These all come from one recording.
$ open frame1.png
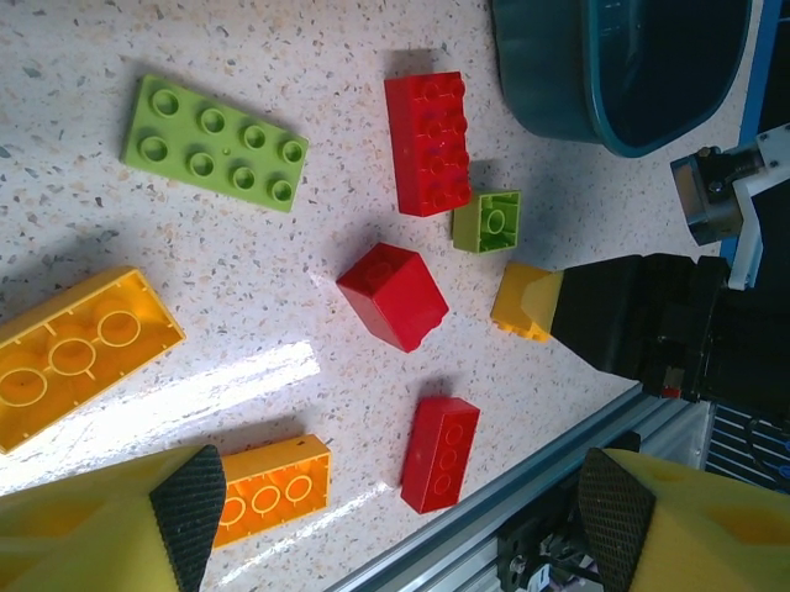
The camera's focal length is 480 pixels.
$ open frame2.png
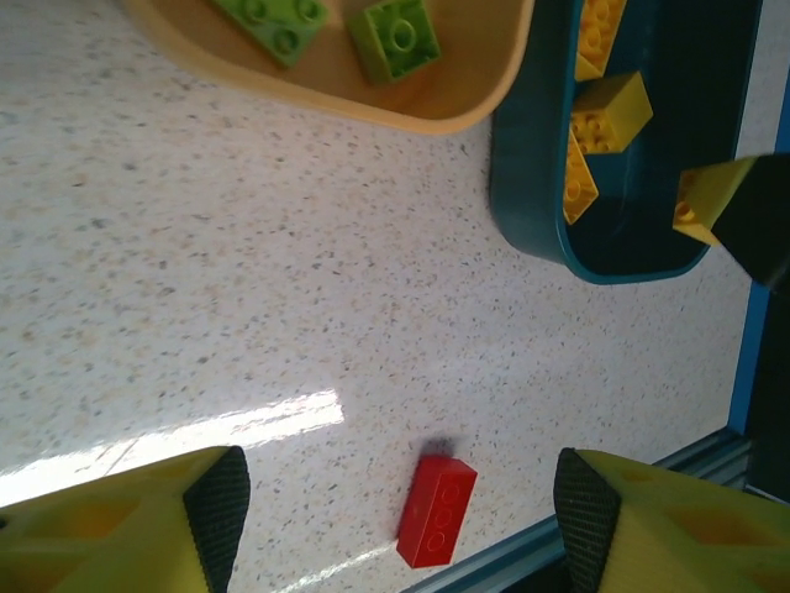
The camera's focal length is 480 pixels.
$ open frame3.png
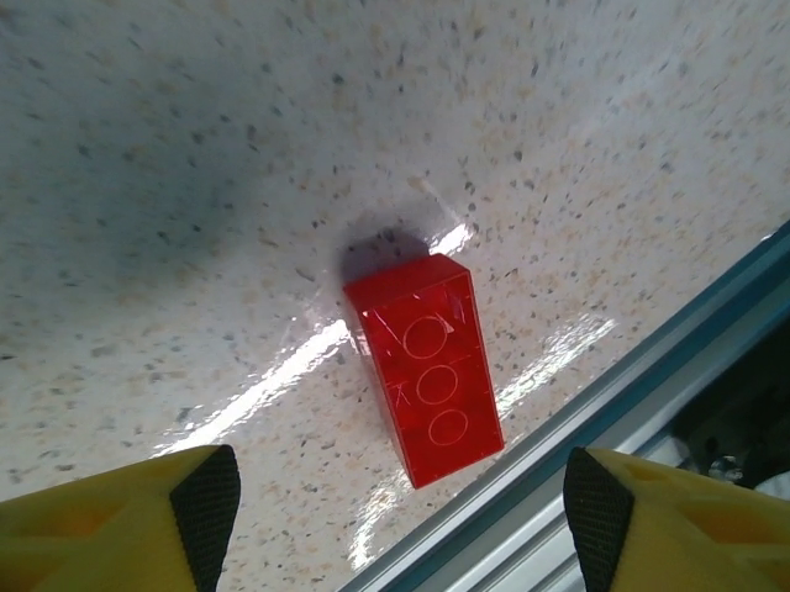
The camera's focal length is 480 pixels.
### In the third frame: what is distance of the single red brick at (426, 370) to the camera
approx. 13.4 centimeters

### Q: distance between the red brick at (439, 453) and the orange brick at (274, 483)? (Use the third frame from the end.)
approx. 10.0 centimeters

